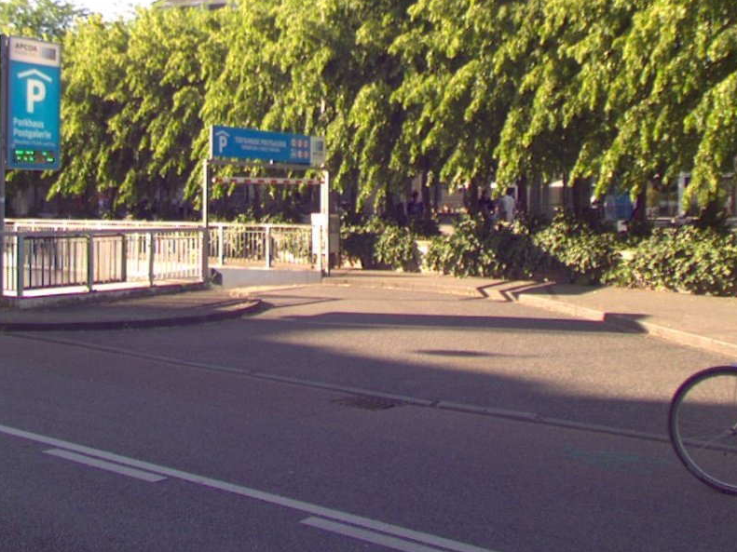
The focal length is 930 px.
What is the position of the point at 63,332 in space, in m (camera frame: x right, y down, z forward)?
(-3.88, 0.73, 11.55)

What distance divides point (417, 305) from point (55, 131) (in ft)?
20.8

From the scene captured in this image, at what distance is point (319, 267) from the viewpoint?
64.1 feet

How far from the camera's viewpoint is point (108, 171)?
2766 centimetres

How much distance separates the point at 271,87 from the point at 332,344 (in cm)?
1202

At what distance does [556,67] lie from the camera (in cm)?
1618

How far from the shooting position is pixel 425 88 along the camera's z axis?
17.7 meters

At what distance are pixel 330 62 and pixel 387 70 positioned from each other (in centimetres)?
122

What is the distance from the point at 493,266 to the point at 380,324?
5981 mm

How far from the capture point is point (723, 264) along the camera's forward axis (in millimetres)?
14946

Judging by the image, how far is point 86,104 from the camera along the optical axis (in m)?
27.5

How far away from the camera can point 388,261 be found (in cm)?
2044

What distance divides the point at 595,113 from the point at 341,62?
5582mm

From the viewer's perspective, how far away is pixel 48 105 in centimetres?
1401

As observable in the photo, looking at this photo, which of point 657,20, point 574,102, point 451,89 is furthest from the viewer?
point 451,89

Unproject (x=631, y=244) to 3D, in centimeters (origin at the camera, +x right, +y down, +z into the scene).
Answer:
(444, -56, 1679)

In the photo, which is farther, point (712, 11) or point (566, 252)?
point (566, 252)

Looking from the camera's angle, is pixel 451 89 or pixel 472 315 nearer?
pixel 472 315

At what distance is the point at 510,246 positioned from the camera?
18.0 meters

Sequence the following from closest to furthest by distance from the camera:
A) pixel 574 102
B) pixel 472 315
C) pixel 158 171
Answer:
pixel 472 315
pixel 574 102
pixel 158 171

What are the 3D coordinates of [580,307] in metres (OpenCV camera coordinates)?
(2.91, 0.40, 13.67)

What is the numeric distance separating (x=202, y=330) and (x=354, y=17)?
11.2 meters

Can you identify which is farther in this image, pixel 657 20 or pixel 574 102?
pixel 574 102
